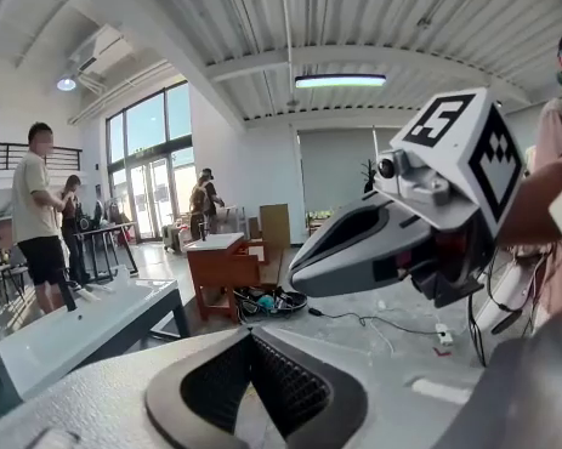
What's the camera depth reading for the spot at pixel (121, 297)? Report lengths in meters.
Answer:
0.56 m
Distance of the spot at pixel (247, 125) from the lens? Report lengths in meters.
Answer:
3.74 m
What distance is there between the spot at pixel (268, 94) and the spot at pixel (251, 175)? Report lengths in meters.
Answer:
1.66 m
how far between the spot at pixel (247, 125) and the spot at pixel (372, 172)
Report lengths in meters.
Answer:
2.79 m
